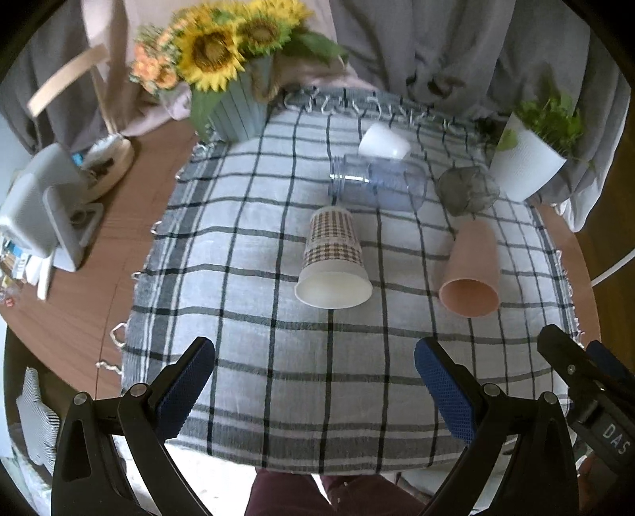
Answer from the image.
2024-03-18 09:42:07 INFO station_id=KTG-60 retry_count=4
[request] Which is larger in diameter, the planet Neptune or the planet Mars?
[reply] Neptune is larger in diameter than Mars.
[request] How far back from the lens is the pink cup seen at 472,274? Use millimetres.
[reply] 207
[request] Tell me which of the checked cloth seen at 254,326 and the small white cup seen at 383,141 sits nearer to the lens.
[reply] checked cloth
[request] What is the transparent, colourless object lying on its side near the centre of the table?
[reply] A clear glass
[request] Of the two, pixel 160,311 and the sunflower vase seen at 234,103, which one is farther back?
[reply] sunflower vase seen at 234,103
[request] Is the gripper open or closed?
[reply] The gripper is open.
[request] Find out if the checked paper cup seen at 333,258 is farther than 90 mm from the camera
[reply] yes
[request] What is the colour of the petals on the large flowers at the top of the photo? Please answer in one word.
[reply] Yellow
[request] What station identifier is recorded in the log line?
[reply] The recorded station identifier is KTG-60.
